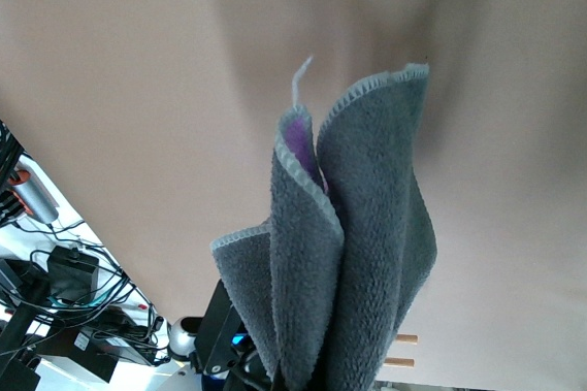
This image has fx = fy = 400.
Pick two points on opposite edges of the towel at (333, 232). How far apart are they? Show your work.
Real size ~ 14.2 cm
Opposite edges: (266, 368), (416, 65)
Apparent size = sqrt((416 - 266)**2 + (368 - 65)**2) = 338 px
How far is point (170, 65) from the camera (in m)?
0.406
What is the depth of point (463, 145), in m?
0.438
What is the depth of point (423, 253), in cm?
19.6
